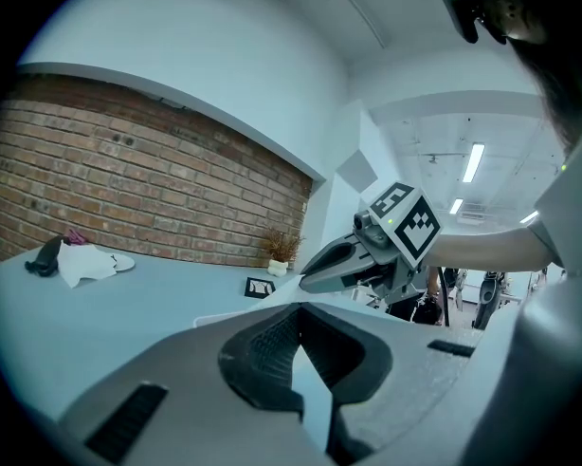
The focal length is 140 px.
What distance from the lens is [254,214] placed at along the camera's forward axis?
2.565 feet

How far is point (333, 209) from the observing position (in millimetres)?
938

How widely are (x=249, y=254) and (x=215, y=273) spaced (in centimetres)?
25.7

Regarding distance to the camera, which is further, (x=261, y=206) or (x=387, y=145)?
(x=387, y=145)

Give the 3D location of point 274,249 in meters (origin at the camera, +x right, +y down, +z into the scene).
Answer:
(-0.083, 0.081, 0.709)

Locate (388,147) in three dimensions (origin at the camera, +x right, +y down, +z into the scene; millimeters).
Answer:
(1630, -1456, 1916)

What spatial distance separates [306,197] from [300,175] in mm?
170

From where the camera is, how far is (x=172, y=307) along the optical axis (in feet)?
0.845

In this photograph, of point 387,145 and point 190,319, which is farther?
point 387,145

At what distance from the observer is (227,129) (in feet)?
2.009

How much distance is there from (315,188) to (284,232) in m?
0.393

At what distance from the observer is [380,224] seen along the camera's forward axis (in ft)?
0.451

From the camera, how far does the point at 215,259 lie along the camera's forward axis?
0.670 m

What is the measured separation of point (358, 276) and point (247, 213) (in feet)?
2.277

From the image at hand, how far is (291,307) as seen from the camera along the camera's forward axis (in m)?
0.101

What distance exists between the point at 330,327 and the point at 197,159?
772mm

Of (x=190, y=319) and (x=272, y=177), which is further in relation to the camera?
(x=272, y=177)

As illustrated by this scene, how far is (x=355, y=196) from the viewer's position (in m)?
1.102

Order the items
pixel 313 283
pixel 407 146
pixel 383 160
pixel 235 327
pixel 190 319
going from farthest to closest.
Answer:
pixel 407 146 → pixel 383 160 → pixel 190 319 → pixel 313 283 → pixel 235 327

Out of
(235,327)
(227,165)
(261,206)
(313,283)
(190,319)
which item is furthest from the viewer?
(261,206)

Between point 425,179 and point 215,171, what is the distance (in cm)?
423.5

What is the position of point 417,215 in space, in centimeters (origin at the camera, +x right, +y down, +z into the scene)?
(13.0, -1.8, 11.7)

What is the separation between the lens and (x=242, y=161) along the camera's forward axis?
27.41 inches
